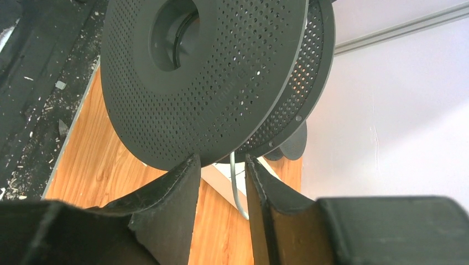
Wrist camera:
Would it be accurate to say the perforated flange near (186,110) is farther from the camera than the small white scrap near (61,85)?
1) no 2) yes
1
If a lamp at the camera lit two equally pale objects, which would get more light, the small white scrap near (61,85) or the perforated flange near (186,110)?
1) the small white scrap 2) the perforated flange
2
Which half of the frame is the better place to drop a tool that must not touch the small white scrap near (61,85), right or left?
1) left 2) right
2
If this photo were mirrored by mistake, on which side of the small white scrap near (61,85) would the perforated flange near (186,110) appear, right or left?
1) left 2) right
1
